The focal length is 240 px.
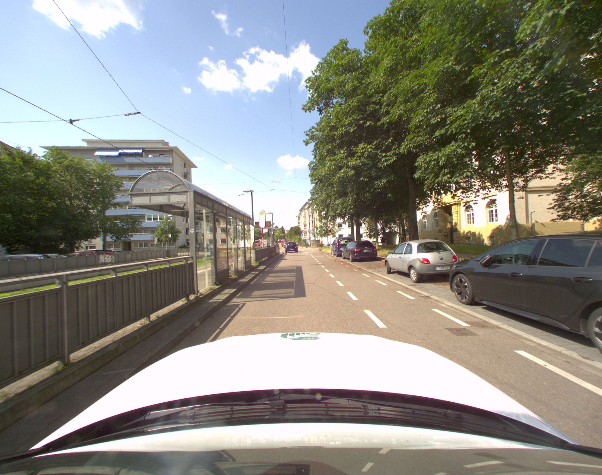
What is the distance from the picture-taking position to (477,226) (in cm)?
2737

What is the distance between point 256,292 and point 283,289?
0.90 metres

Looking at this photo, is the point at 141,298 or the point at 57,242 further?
the point at 57,242

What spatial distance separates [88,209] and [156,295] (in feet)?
108

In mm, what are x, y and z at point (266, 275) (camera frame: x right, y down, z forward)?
(-1554, 1715, 11016)

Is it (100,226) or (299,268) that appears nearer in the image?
(299,268)

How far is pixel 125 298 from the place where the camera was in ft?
11.4

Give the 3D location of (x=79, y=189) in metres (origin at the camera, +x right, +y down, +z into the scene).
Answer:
(-24.04, -5.11, 26.26)

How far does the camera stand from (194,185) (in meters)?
7.07

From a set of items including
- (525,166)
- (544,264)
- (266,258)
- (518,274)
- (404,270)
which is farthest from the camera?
(266,258)

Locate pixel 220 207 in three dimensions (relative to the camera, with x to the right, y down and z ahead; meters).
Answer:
(-2.66, -0.98, 8.01)

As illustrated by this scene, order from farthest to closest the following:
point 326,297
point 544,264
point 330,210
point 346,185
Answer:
point 330,210, point 346,185, point 326,297, point 544,264

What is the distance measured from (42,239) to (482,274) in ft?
109

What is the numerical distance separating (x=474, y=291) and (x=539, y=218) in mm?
26084

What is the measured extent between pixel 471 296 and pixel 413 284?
2.74 meters

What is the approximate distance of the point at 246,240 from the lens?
39.1 ft

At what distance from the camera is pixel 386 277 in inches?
389

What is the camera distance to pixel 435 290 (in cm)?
711

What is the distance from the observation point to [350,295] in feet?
22.4

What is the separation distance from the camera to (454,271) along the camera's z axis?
5.97m

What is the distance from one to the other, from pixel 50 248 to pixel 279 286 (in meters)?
30.7

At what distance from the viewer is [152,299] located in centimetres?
411
